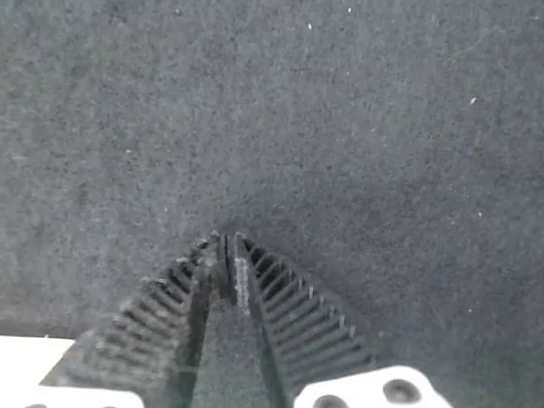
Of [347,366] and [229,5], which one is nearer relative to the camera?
[347,366]

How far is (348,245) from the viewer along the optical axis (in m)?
0.13

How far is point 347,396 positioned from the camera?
7.6 centimetres

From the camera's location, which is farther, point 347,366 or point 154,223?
point 154,223

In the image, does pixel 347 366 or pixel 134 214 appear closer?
pixel 347 366

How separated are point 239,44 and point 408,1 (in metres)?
0.05

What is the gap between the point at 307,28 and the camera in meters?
0.12

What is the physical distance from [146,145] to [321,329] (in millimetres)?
67

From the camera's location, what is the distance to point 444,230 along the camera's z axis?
12.9cm

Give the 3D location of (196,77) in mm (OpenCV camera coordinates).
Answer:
(-20, -34, 119)

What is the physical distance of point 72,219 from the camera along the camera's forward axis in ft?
0.41

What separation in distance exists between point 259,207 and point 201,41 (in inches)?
1.85

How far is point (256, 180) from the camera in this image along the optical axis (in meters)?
0.12

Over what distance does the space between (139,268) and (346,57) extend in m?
0.08

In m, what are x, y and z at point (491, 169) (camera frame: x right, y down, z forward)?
(0.061, -0.010, 0.127)

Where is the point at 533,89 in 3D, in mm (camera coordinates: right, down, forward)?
(71, -31, 125)

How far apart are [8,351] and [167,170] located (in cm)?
6.6

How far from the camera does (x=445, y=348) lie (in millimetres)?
135

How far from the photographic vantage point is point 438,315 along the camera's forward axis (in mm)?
133

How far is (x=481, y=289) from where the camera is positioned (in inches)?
5.22
